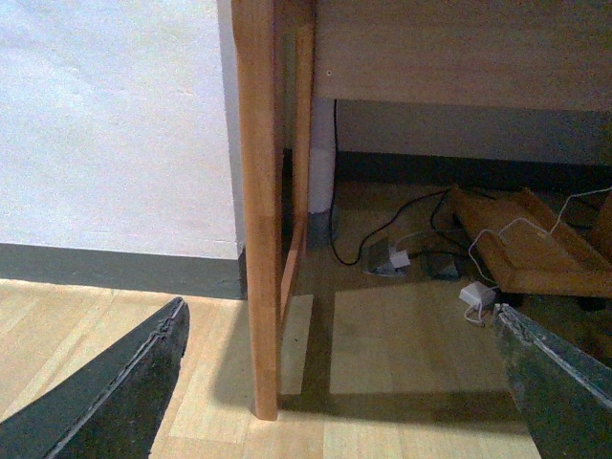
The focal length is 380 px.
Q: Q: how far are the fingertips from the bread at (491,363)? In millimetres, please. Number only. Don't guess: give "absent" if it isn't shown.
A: absent
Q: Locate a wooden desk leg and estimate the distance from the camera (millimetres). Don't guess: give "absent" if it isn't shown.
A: (259,211), 414 mm
